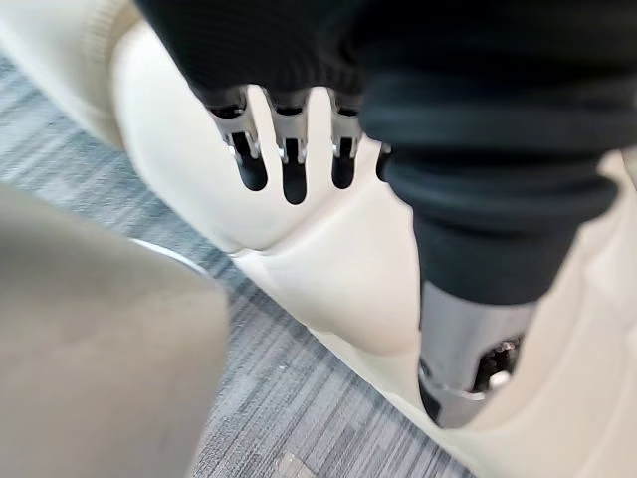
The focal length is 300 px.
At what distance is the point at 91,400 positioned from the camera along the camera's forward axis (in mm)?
158

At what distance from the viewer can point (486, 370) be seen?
2.75 inches

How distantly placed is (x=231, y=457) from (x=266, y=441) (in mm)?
67

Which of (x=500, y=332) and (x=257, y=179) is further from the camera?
(x=257, y=179)

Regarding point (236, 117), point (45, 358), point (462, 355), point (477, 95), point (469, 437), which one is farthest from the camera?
point (469, 437)

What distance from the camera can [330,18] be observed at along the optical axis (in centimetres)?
5.0

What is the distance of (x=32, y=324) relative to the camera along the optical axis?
150 mm

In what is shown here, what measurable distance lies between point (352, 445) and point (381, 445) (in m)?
0.083

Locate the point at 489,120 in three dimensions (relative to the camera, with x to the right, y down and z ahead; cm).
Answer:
(2.5, -2.0, 4.7)

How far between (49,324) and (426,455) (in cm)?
88.7

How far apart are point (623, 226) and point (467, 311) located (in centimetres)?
63.3

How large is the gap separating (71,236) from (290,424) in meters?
0.589

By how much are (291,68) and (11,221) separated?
18.1 cm

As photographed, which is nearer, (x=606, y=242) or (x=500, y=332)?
(x=500, y=332)

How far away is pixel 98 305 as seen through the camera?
16.2 cm

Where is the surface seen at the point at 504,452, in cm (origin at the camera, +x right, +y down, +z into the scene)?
(23.9, 27.7, 40.5)

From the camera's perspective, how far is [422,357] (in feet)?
0.266

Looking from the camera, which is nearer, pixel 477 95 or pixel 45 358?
pixel 477 95

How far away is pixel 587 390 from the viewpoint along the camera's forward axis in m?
0.410

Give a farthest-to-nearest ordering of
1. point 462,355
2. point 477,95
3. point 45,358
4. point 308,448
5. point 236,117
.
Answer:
point 308,448
point 45,358
point 236,117
point 462,355
point 477,95

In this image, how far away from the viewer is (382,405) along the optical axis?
0.723 m

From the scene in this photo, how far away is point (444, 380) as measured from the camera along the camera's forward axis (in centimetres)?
7.6

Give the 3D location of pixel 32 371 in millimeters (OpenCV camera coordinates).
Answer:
(-147, 62, 148)
